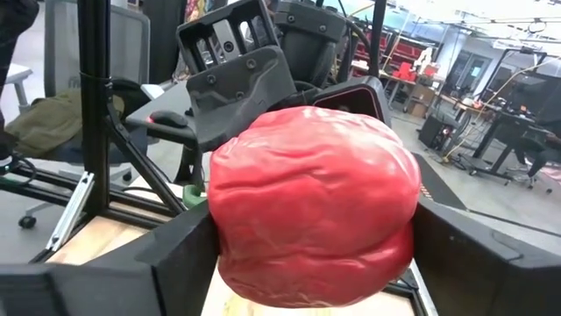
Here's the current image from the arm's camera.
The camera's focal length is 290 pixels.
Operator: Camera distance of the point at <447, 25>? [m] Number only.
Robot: 5.43
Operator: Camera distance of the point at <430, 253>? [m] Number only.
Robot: 0.09
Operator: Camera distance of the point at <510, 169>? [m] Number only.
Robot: 4.98
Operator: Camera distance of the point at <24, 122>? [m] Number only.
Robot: 1.31
